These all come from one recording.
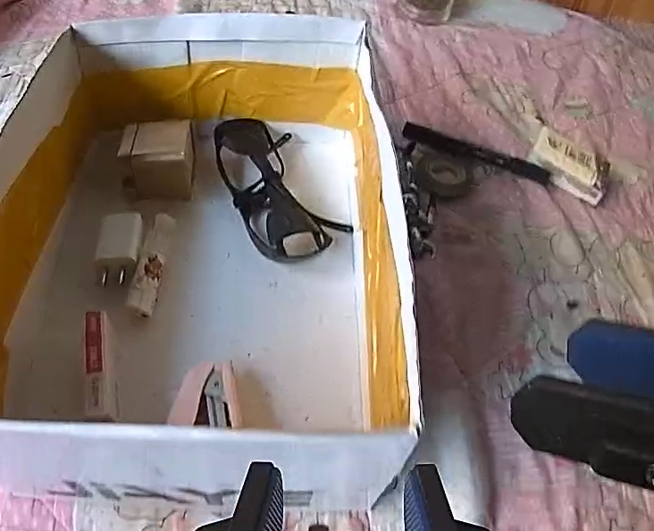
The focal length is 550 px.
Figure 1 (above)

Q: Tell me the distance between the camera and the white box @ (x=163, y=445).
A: 0.192 m.
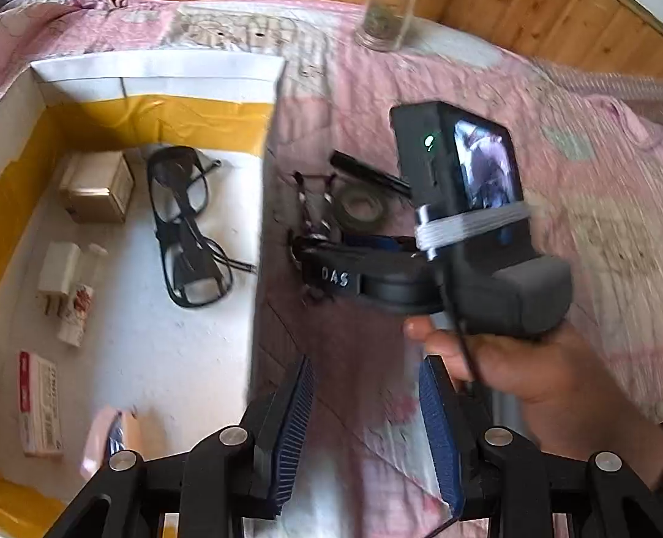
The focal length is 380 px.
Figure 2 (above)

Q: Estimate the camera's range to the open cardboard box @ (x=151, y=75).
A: 0.230 m.
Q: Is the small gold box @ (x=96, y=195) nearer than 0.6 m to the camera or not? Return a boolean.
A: True
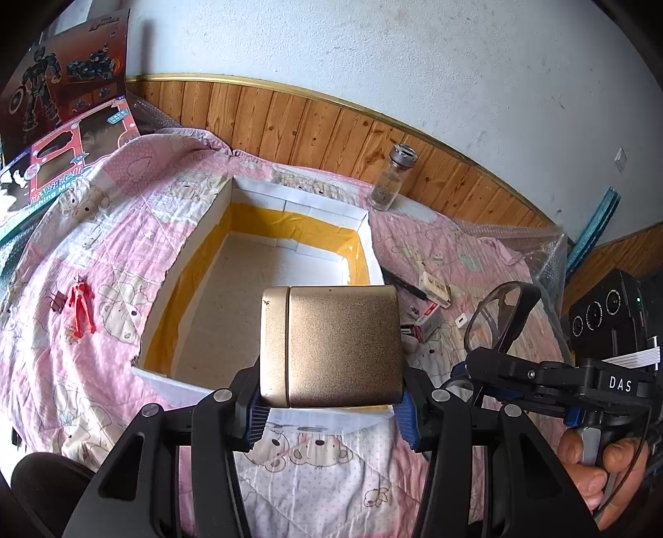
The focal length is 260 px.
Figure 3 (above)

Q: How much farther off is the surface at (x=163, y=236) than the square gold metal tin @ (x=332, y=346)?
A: 0.290 m.
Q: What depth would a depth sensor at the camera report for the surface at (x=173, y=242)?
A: 0.377 m.
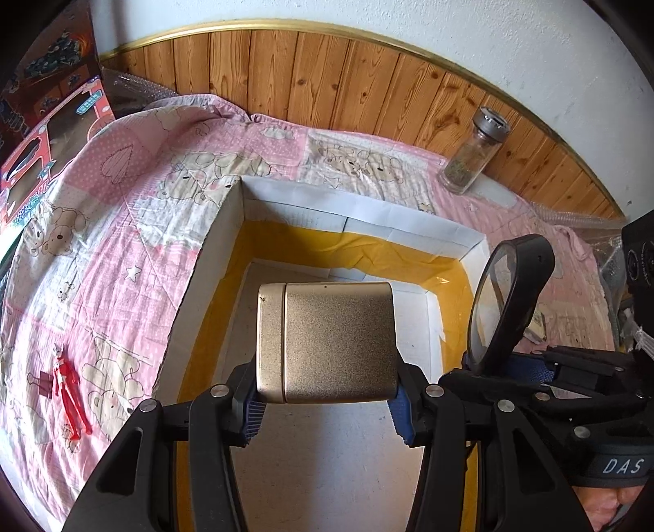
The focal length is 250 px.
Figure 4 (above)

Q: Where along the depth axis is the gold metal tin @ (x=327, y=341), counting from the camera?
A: 0.087 m.
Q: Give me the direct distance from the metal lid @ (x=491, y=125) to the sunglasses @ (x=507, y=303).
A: 0.387 m.
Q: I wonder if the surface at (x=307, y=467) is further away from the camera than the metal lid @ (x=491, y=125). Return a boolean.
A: False
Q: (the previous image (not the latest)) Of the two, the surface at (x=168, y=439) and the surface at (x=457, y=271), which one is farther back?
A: The surface at (x=457, y=271).
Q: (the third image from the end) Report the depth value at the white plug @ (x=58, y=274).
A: 0.236 m.
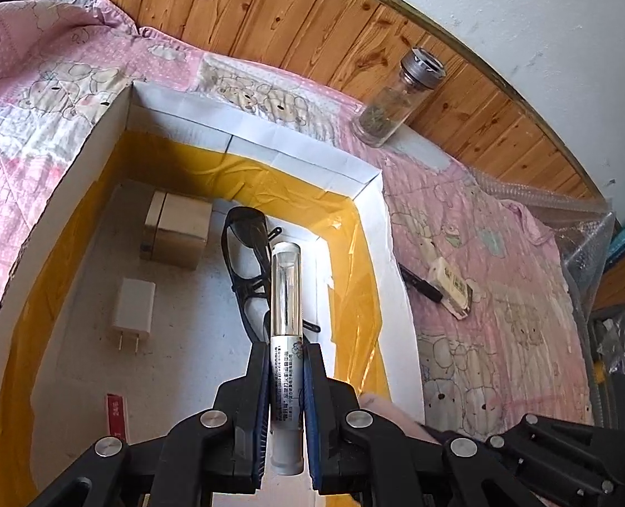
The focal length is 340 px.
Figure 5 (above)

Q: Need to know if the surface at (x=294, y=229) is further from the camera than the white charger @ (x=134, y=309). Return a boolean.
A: True
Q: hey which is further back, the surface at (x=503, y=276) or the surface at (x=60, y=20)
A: The surface at (x=503, y=276).
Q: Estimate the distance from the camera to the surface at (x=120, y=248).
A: 0.259 m.
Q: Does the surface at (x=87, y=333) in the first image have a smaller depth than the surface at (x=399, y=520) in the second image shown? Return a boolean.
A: False
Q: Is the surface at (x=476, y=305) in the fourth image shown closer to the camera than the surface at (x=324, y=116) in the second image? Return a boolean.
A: True
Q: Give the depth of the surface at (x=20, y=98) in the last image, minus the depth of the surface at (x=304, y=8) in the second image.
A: -0.180 m.
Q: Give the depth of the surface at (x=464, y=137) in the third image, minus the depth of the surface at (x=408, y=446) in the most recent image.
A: 0.504 m.
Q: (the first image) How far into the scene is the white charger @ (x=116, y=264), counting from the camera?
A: 0.355 m.
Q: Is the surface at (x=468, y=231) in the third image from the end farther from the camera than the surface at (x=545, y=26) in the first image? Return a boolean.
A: True
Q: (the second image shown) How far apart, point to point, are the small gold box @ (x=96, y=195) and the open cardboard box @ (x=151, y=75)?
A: 0.098 m.
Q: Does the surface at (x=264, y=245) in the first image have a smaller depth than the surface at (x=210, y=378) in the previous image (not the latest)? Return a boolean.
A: False
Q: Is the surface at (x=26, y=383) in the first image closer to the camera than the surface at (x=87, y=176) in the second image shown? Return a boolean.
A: False
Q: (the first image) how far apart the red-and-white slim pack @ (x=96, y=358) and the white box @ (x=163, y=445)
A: 0.119 m.
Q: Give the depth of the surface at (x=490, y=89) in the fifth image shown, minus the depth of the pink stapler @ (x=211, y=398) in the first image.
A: 0.243 m.
